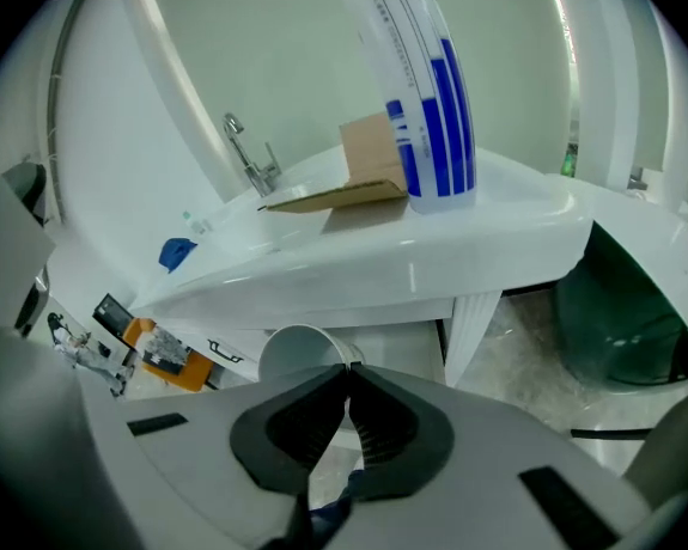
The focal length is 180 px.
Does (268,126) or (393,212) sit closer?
(393,212)

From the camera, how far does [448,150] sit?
9.6 cm

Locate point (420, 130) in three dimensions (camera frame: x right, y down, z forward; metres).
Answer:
(0.050, -0.095, 0.095)

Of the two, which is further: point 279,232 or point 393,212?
point 279,232

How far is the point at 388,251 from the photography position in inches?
3.61

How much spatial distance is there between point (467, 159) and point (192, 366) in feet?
4.57

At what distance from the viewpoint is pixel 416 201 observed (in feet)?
0.46

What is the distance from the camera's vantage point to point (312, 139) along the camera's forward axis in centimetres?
59.2

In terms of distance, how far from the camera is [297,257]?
118mm

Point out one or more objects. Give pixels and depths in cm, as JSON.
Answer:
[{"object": "white cabinet", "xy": [415, 343], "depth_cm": 30.7}, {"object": "white paper cup", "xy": [297, 348], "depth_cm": 13.5}]

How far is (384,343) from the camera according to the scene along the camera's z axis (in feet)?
1.09

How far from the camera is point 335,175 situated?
0.45m

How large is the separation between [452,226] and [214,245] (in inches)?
31.07

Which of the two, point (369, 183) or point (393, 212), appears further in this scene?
point (393, 212)

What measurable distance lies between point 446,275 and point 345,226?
0.396 ft

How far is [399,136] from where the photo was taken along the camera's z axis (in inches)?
4.32

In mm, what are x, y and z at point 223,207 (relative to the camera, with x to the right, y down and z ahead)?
(-506, -283, 651)
